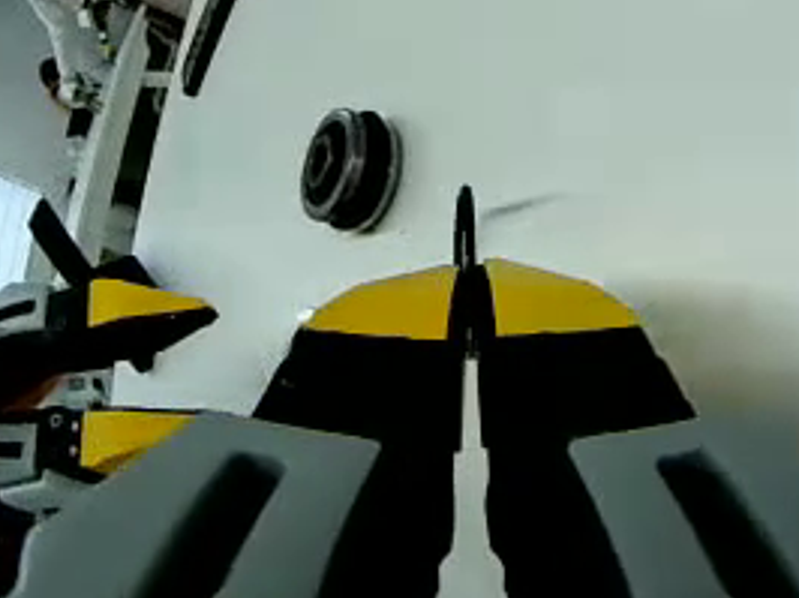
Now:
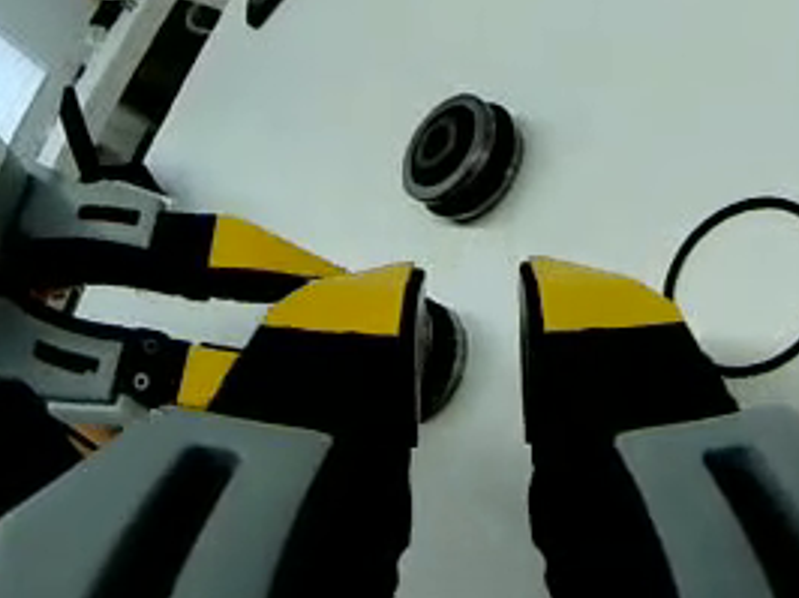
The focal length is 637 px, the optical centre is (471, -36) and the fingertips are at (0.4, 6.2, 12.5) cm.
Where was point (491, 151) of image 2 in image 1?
[365, 157]
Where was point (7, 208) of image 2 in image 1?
out of view
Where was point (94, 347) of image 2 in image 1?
[18, 432]
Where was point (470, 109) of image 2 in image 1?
[342, 122]
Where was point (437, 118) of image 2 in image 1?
[317, 137]
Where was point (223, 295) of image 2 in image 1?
[126, 356]
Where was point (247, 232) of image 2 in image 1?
[117, 287]
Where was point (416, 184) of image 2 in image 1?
[311, 205]
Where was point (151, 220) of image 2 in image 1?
[44, 304]
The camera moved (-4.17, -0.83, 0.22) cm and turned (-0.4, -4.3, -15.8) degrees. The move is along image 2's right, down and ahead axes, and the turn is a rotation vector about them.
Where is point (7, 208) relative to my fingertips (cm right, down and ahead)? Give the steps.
In image 1: out of view, so can't triangulate
Estimated depth ≈ 15.6 cm
Right of the camera ≈ -15.2 cm
Down from the camera ≈ 8.0 cm
From the fingertips = (right, down, depth) − fingertips = (-15.2, 8.0, 15.6) − (0.4, 6.2, 12.5) = (-15.6, 1.8, 3.1) cm
Is that point where the fingertips would close? no
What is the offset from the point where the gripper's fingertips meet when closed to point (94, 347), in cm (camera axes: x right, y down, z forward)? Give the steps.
In image 1: (18, 432)
Lens distortion: too large to triangulate
Estimated depth ≈ 13.8 cm
Right of the camera ≈ -11.1 cm
Down from the camera ≈ 11.3 cm
From the fingertips = (right, down, depth) − fingertips = (-11.1, 11.3, 13.8) − (0.4, 6.2, 12.5) = (-11.5, 5.1, 1.3) cm
Is that point where the fingertips would close? no
